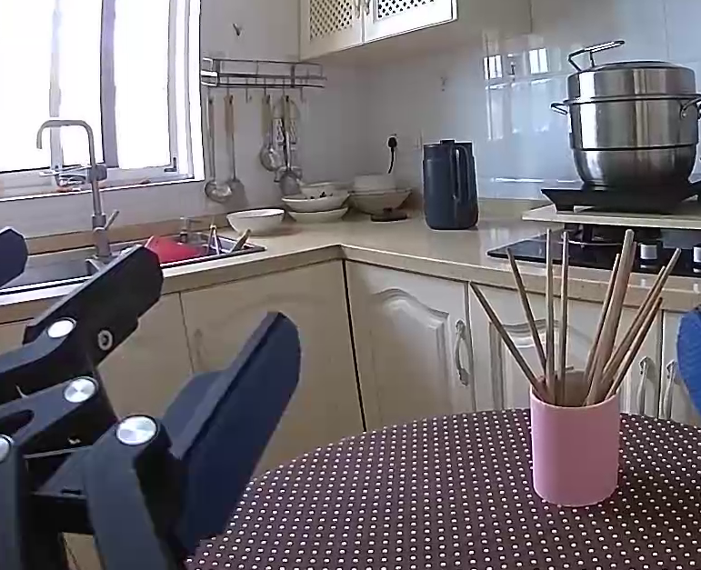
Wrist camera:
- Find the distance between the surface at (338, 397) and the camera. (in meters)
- 1.32 m
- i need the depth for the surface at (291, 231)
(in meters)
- 1.49 m
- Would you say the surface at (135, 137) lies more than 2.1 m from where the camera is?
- no
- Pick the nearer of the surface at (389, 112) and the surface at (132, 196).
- the surface at (132, 196)
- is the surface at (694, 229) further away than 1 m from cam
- no
